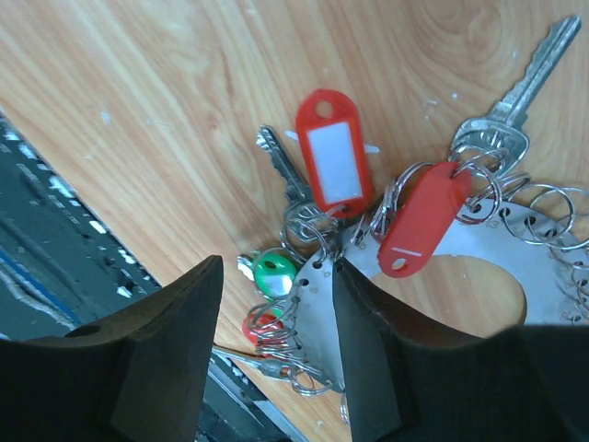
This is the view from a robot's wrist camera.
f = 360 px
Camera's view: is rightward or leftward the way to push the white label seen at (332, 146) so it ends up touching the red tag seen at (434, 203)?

Rightward.

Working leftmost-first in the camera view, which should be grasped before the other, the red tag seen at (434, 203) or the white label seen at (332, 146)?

The white label.

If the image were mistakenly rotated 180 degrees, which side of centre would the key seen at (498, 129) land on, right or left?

Left.

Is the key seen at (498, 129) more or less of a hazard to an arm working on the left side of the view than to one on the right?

Less.

